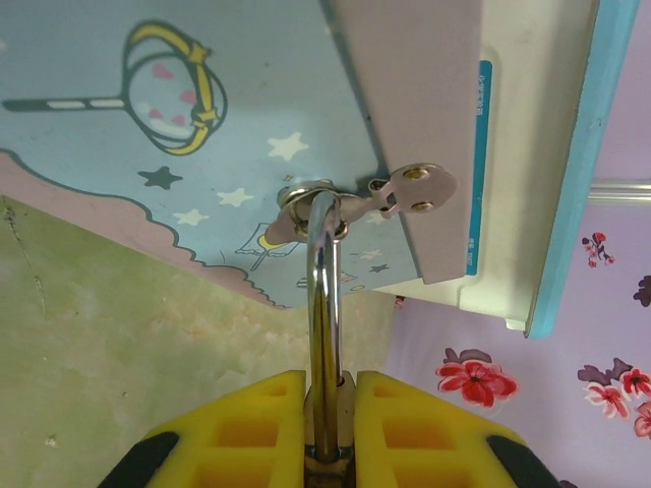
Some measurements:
[request] Tell me the distance between the camera and the point at (593,113). Use a full sentence.
[reply] Along the camera's viewing axis, the point at (593,113) is 22.8cm out.
[request] From where this photo was taken, how far away is the point at (519,259)? Use a full sentence.
[reply] From the viewpoint of this photo, the point at (519,259) is 32.2cm away.
[request] Of the point at (590,269) and the point at (167,305), which one is farther from the camera? Use a full sentence.
[reply] Comparing how far the point at (167,305) and the point at (590,269) are from the camera, the farther is the point at (590,269).
[request] How far do you reckon the point at (284,318) is from the point at (511,73)? Use a full sentence.
[reply] Between the point at (284,318) and the point at (511,73), the distance is 21.0cm.
[request] At what distance from the camera does the point at (641,164) appear? Tell me briefly.
[reply] The point at (641,164) appears at a camera distance of 66.8cm.
[request] I want to know how far the point at (511,73) is from the camera. Use a full sentence.
[reply] The z-distance from the camera to the point at (511,73) is 24.5cm.
[request] How much distance separates the camera from the point at (284,318)? Use a full sentence.
[reply] The estimated depth of the point at (284,318) from the camera is 26.1cm.
